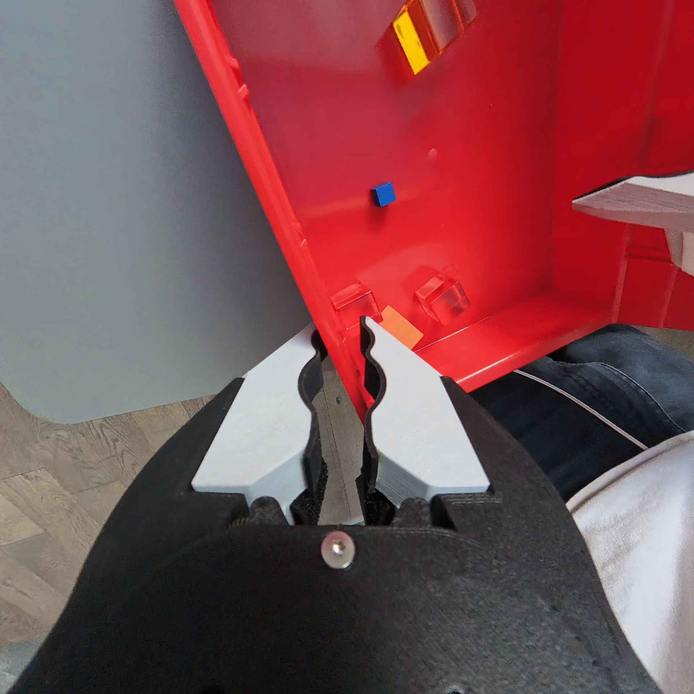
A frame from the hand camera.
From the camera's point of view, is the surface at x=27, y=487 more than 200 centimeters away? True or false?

False.

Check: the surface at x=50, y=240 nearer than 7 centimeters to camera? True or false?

False.

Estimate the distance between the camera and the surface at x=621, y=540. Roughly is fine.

Approx. 19 centimeters.

